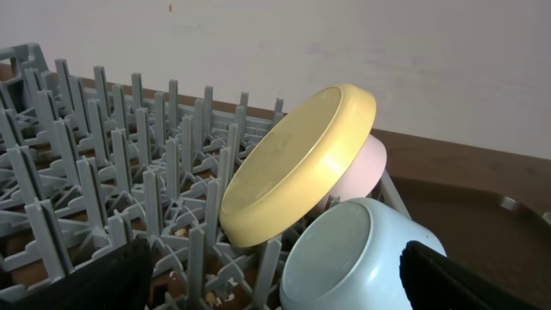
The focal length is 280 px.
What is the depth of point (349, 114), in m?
0.197
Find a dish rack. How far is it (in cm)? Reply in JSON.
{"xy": [121, 162], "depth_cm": 28.7}
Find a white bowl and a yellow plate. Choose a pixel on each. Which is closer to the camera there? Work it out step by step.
White bowl: at (341, 271), depth ≈ 15.5 cm
Yellow plate: at (295, 164), depth ≈ 19.0 cm
Comparison: 15.5 < 19.0
Closer: white bowl
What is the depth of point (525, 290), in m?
0.309
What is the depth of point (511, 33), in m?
0.533
